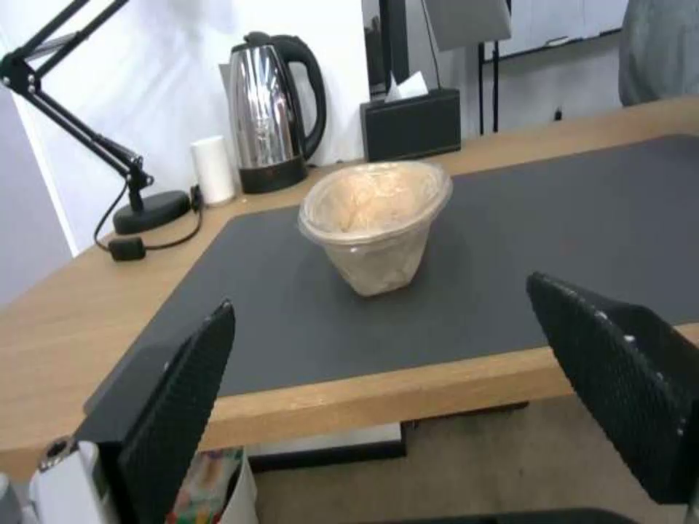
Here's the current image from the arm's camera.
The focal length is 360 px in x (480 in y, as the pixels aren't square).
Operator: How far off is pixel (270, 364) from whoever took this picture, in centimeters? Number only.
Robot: 26.5
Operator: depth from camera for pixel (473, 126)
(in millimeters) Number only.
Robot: 2740
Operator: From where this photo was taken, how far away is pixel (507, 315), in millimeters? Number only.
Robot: 269
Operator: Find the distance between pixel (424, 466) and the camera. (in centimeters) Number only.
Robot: 121.0
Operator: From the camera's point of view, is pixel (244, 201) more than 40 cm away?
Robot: Yes
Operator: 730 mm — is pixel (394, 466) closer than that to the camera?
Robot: No
